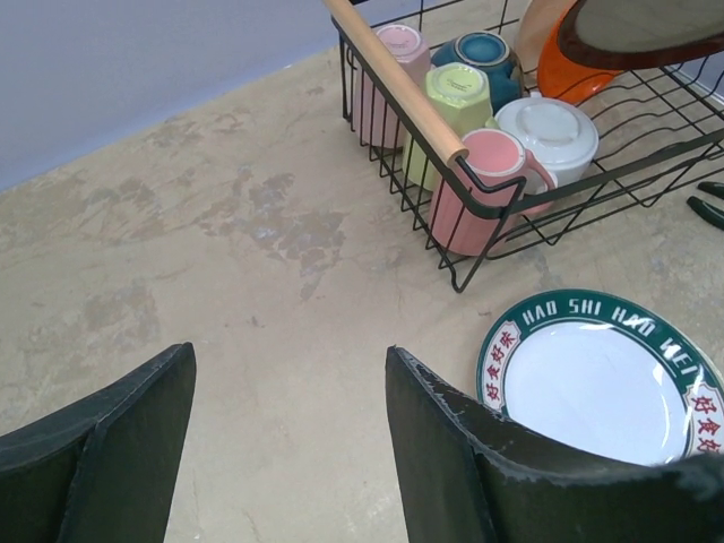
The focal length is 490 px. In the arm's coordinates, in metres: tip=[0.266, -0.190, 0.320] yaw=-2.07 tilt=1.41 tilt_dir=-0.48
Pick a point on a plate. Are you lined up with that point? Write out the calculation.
Plate: at (594, 373)
Going straight down, the gripper lands at: (333, 500)
Offset right in the picture: about 0.236 m
Offset up in the picture: about 0.100 m
Picture right, in the arm's axes = (cos(yaw), sin(yaw)) = (cos(-2.07), sin(-2.07)) = (-0.479, -0.878)
Picture up, in the arm's axes = (-sin(yaw), cos(yaw)) = (0.878, -0.479)
Move = offset right * picture right + offset up * picture up = 0.236 * (-0.479, -0.878) + 0.100 * (0.878, -0.479) = (-0.025, -0.255) m
Goal = tip + move = (0.266, -0.190) + (-0.025, -0.255) = (0.241, -0.445) m
Length of the move = sqrt((-0.025)^2 + (-0.255)^2) = 0.256 m
Lined up (within 0.02 m)? 0.256 >= 0.02, so no
